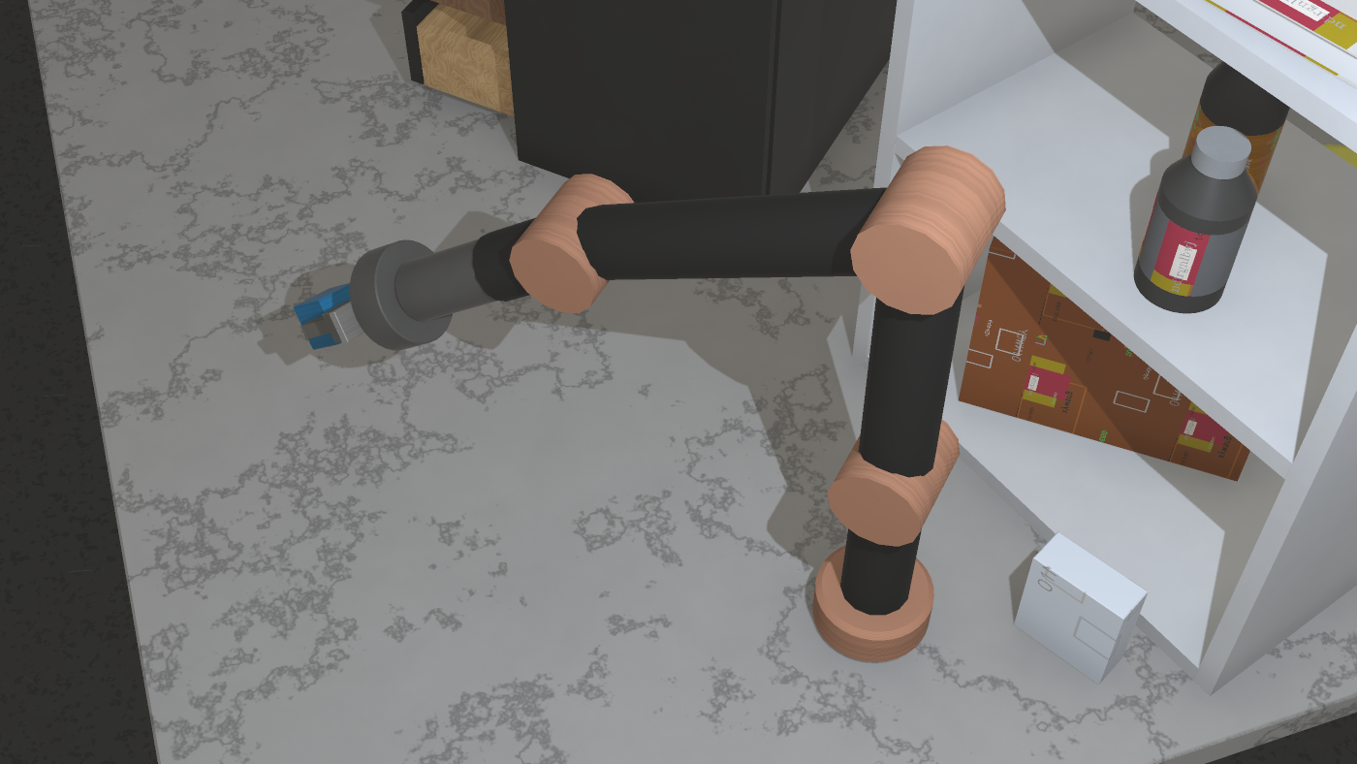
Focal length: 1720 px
shallower of the bottle at (1197,224) and the spot at (1079,509): the bottle at (1197,224)
the box at (1079,607) compared to the spot at (617,105), nearer: the box at (1079,607)
straight-line distance the spot at (1057,707) to the spot at (78,566): 1.24 meters
